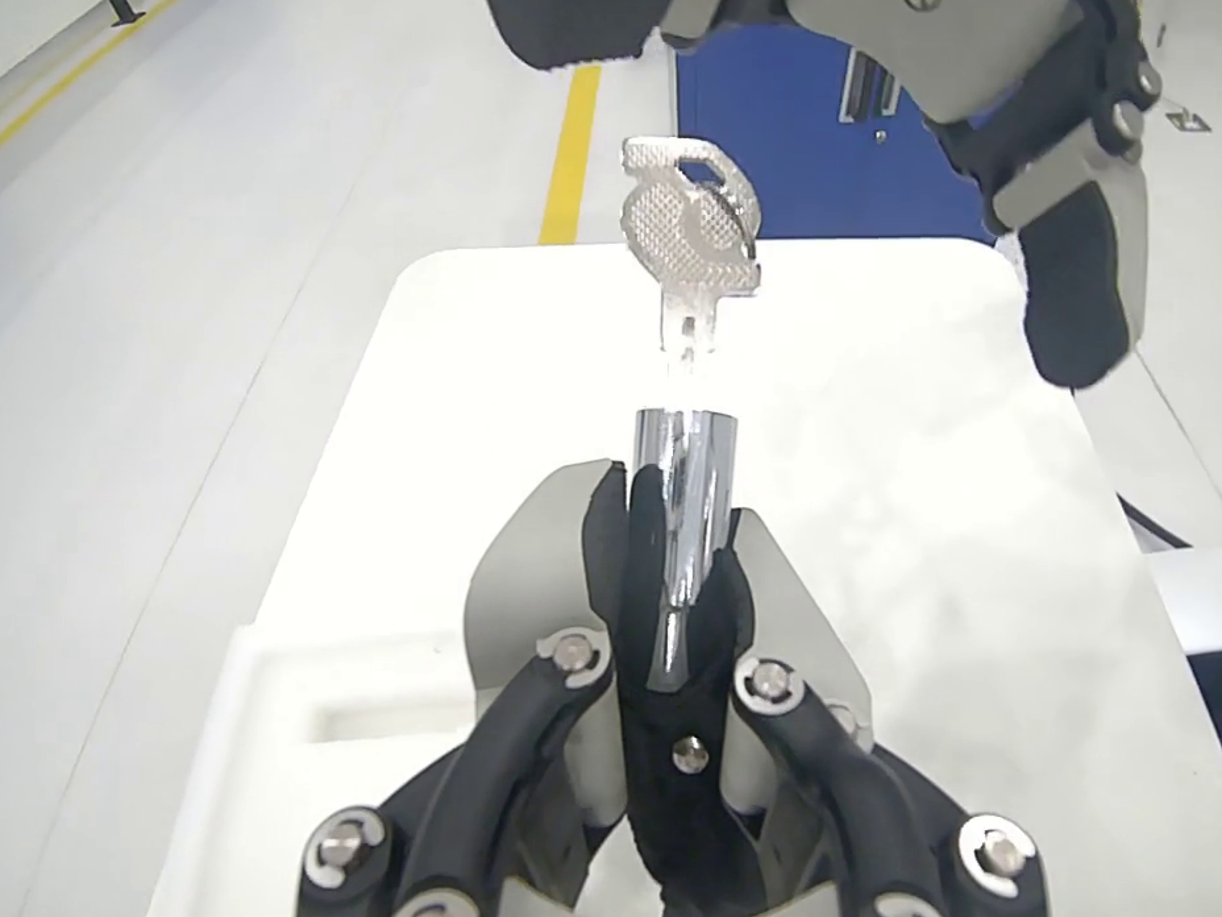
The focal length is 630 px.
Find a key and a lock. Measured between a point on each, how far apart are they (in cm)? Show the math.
Key: pixel (690, 231), depth ~ 11.7 cm
Lock: pixel (686, 474), depth ~ 10.8 cm
Difference in the image plane ~ 4.6 cm
Depth difference = 11.7 - 10.8 = 0.9 cm
Total distance = sqrt(difference in the image plane**2 + depth difference**2) = sqrt(4.6**2 + 0.9**2) = 4.7 cm
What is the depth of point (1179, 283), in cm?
151.8
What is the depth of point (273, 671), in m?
0.36
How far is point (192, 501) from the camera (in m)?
1.23
